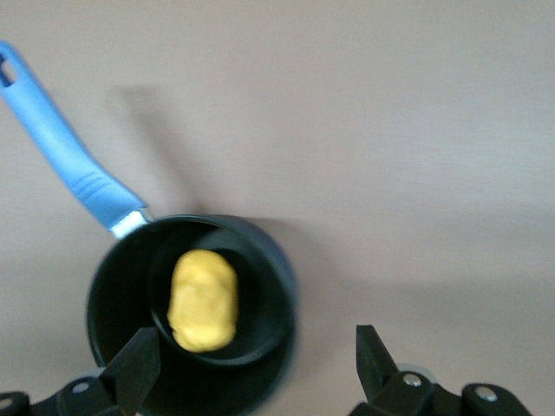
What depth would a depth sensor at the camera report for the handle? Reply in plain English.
The depth is 9.9 inches.
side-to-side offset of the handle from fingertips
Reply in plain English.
4.7 inches to the left, more or less.
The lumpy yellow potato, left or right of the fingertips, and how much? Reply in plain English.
2.0 inches to the left to line up with the lumpy yellow potato.
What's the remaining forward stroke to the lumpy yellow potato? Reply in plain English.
It's 4.5 inches.
